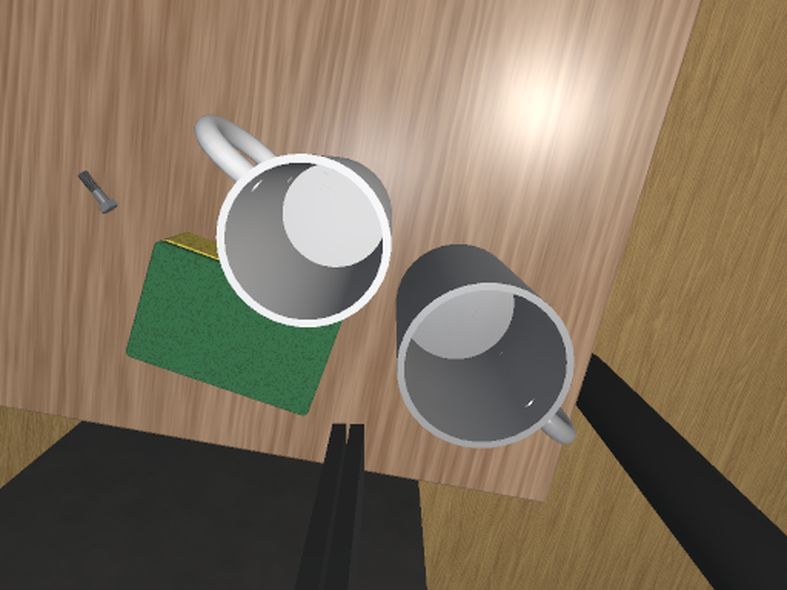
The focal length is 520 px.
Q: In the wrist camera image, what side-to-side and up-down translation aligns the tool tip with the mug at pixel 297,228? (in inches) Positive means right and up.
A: [-1.6, 1.8]
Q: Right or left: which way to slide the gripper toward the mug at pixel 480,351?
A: right
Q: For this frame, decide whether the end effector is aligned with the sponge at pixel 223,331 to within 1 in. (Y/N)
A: N
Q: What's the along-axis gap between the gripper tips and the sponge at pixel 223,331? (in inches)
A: 5.3
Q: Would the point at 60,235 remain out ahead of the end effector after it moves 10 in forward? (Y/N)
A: N
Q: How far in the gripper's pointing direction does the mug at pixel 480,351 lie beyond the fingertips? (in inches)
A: 6.7
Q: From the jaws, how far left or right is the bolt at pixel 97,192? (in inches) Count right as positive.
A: -6.0
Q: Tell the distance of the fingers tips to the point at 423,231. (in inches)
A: 7.1
